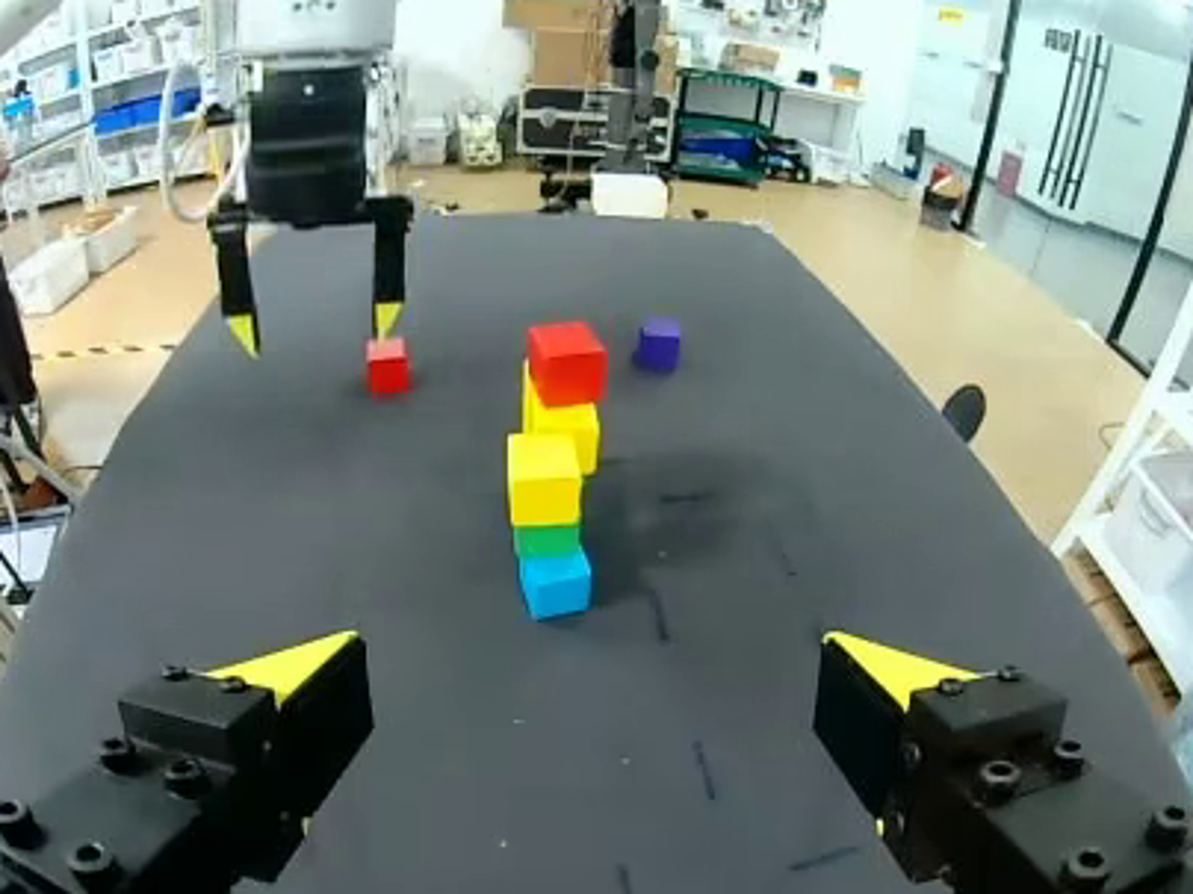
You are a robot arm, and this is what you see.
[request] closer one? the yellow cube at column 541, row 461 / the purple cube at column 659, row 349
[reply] the yellow cube
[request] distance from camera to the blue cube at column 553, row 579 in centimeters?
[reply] 29.2 cm
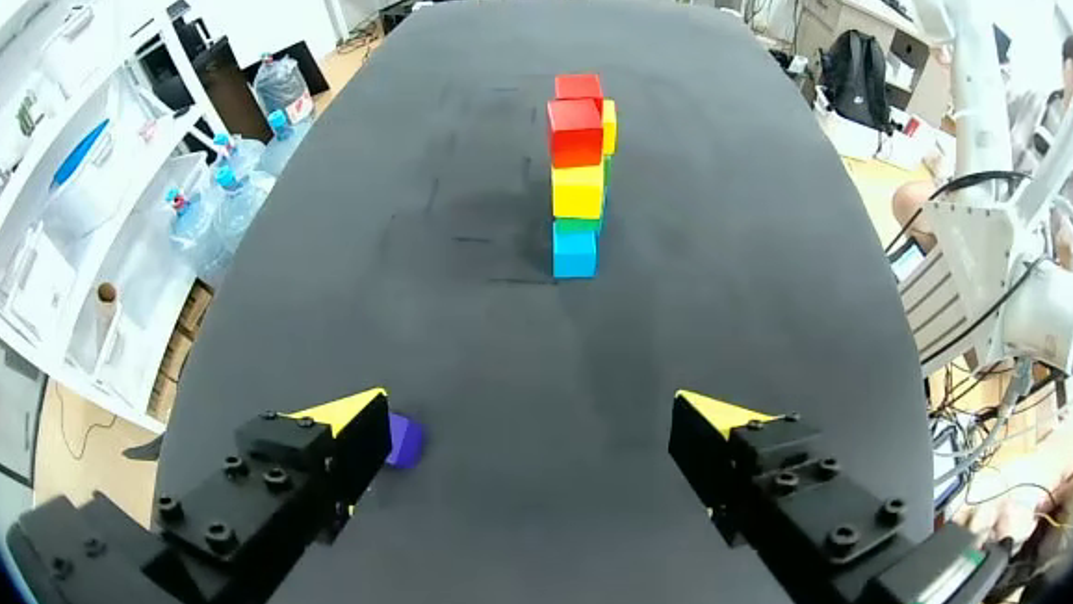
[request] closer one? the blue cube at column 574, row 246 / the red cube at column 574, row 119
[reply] the red cube
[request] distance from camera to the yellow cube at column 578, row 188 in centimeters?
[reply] 23.0 cm
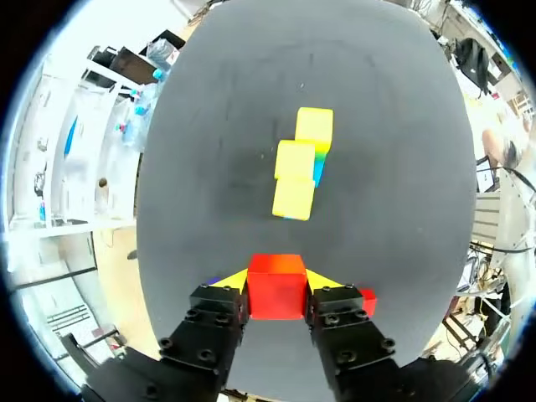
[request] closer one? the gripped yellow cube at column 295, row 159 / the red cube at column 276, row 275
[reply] the red cube
